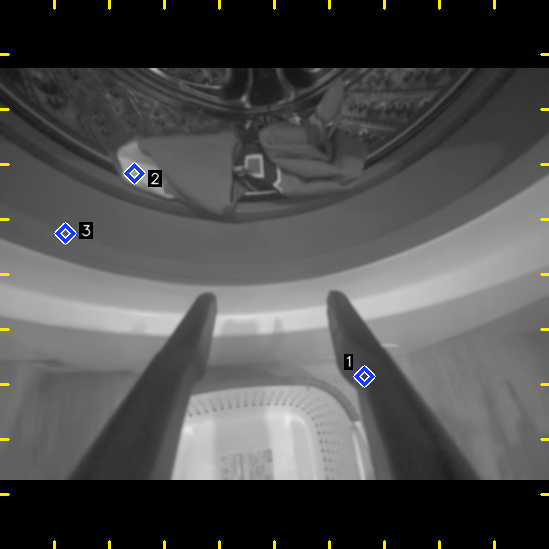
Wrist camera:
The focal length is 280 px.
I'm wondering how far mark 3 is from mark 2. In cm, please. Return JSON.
{"answer_cm": 7.6}

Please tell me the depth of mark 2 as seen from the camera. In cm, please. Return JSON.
{"answer_cm": 22.2}

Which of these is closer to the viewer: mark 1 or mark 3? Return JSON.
{"answer": "mark 1"}

